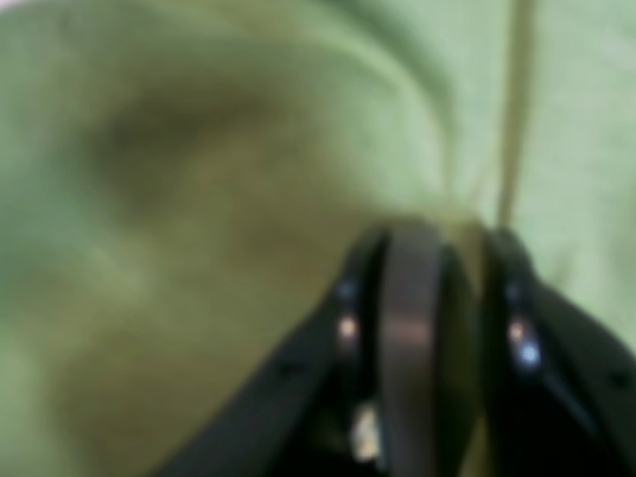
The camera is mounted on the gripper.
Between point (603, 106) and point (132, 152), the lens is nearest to point (603, 106).
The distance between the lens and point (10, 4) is 0.169 m.
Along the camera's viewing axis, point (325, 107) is 0.129 m out.
